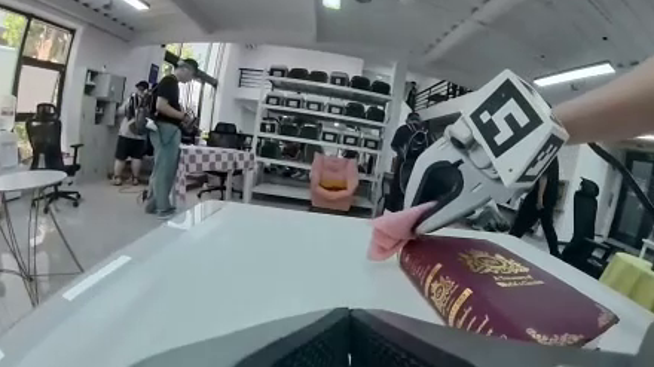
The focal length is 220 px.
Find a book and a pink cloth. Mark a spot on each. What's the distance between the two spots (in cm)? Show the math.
Book: pixel (485, 288), depth ≈ 18.0 cm
Pink cloth: pixel (396, 226), depth ≈ 27.2 cm
Offset across the image ≈ 8.3 cm
Depth offset = 27.2 − 18.0 = 9.2 cm
Straight-line distance = √(offset across the image² + depth offset²) = √(8.3² + 9.2²) = 12.4 cm
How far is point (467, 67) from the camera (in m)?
3.471
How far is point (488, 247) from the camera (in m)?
0.295
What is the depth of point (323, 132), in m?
3.381
